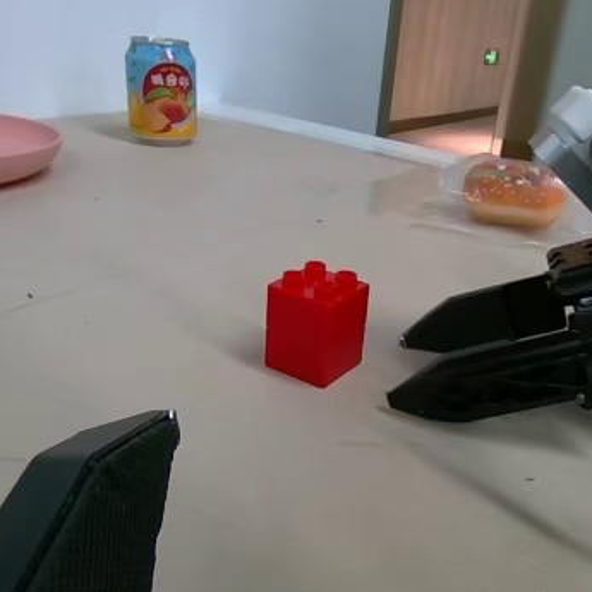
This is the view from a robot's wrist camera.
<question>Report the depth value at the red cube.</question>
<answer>268 millimetres</answer>
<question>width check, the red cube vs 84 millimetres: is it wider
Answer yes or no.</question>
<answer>no</answer>
